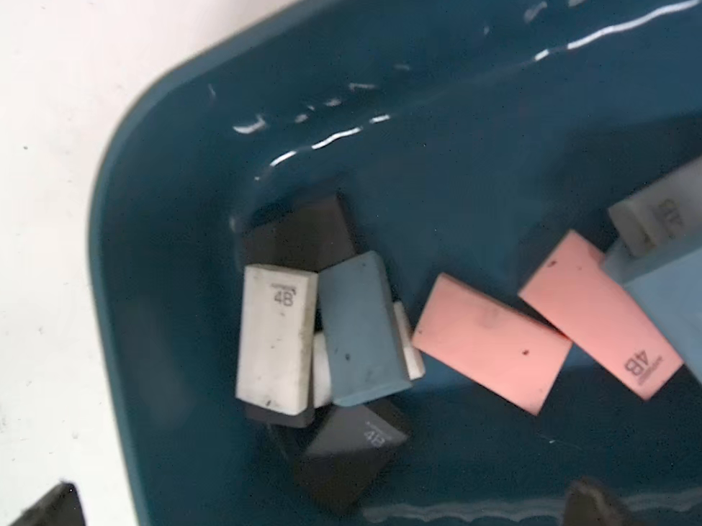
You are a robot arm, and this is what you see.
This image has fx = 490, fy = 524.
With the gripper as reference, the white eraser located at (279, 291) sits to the left.
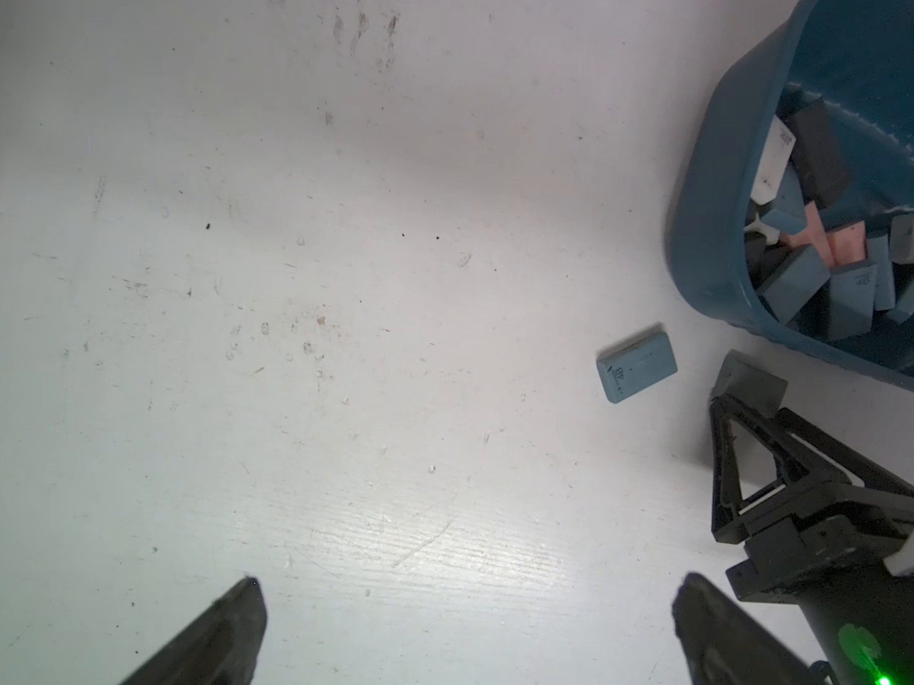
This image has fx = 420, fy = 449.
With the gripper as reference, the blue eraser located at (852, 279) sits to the right.
